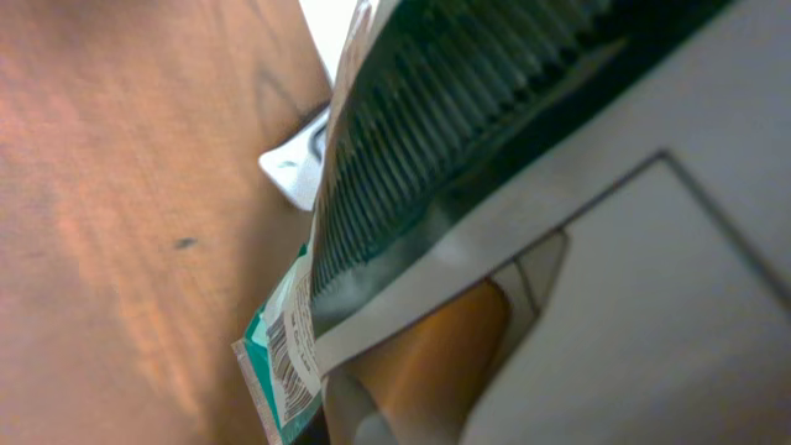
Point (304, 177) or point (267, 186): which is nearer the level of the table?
point (267, 186)
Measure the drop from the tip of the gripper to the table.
approximately 33.9 cm
